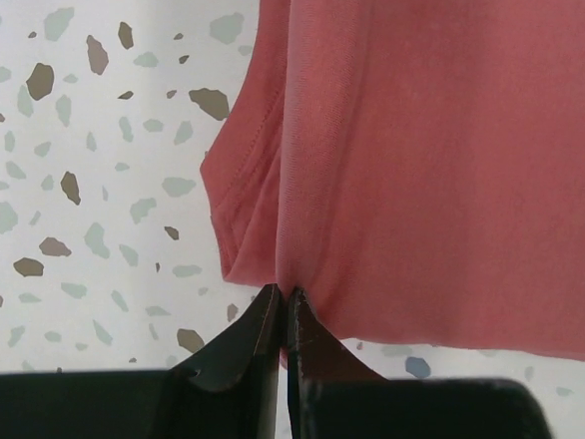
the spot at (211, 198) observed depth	0.20 metres
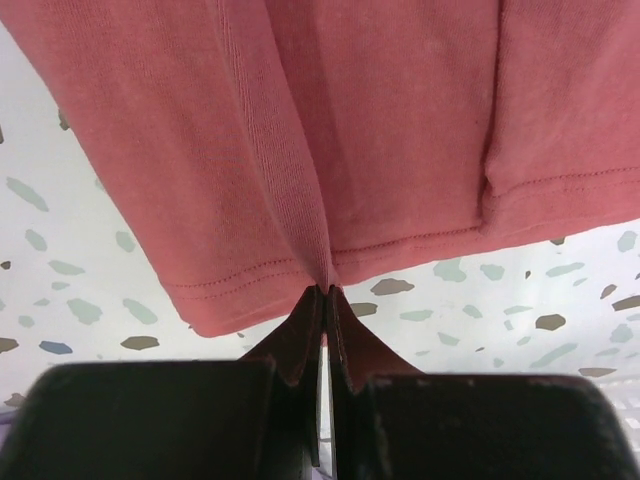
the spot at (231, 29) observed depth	0.10 metres
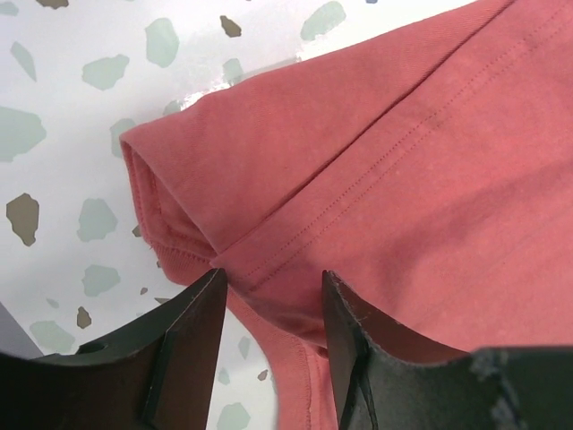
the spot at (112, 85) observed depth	0.15 metres
